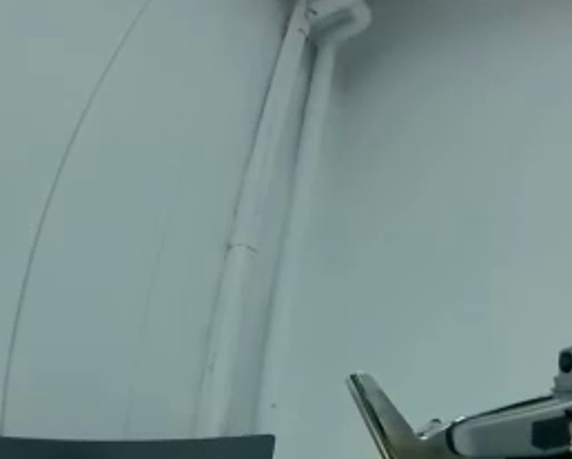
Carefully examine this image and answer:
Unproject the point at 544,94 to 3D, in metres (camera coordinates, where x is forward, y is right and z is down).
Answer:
(1.140, 1.002, -0.602)

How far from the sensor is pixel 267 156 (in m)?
1.159

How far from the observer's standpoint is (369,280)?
1.200 meters

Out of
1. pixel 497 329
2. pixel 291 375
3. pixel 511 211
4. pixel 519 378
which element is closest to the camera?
pixel 519 378

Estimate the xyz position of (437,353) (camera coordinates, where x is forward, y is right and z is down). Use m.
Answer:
(0.953, 0.490, 0.384)

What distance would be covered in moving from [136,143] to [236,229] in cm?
37.4

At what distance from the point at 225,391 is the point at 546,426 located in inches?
32.61

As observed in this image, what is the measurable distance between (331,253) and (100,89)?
0.959 m

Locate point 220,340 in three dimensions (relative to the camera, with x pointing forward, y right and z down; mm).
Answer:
(878, -185, 298)

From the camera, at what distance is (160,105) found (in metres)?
0.977

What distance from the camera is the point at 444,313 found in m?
1.000

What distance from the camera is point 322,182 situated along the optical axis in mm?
1468

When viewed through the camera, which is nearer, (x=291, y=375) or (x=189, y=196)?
(x=189, y=196)

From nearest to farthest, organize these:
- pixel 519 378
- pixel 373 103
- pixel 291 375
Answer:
pixel 519 378 → pixel 291 375 → pixel 373 103

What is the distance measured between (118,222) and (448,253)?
102.2cm

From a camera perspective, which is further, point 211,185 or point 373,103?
point 373,103

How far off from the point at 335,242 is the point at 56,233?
38.30 inches

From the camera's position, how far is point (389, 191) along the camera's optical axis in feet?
4.343

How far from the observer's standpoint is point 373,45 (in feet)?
5.915

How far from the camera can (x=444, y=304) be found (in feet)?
3.327

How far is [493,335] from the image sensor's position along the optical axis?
2.905ft

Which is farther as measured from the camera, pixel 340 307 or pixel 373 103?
pixel 373 103

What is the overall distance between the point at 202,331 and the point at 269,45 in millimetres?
1161
